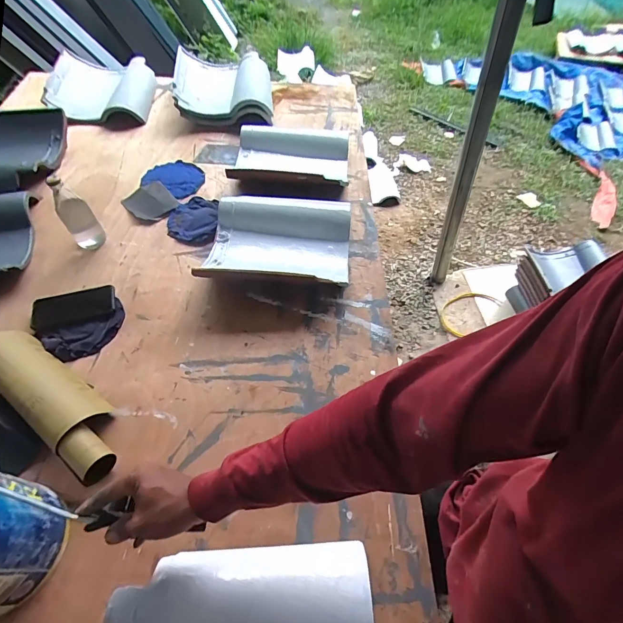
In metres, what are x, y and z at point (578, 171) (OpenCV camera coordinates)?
(1.697, -0.888, 2.298)

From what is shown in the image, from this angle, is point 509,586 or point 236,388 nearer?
point 509,586

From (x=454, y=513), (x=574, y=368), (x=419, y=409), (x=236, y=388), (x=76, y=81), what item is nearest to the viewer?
(x=574, y=368)

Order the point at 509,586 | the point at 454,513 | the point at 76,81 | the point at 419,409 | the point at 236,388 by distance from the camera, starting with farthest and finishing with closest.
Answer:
the point at 76,81
the point at 236,388
the point at 454,513
the point at 509,586
the point at 419,409

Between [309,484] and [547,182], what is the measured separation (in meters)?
2.57

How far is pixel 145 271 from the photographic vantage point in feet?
2.73

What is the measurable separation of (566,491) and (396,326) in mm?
1423

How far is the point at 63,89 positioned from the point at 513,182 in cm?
233.2

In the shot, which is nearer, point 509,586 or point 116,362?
point 509,586

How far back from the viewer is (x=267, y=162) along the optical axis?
3.525ft

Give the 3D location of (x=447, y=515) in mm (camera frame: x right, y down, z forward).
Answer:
(190, 285, 491)

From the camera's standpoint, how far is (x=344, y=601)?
0.44 m

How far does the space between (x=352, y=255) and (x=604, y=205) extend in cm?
211.9

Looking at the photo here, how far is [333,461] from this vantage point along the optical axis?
1.155 feet

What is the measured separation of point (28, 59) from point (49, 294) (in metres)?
1.55

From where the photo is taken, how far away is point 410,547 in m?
0.51

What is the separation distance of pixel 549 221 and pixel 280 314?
76.99 inches

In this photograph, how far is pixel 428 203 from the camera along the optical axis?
7.175 feet

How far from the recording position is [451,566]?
0.44 metres

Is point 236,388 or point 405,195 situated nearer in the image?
point 236,388

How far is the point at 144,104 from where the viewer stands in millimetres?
1208

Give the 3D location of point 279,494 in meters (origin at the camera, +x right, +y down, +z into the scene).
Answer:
(-0.034, 0.195, 0.377)

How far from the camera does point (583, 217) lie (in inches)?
80.61
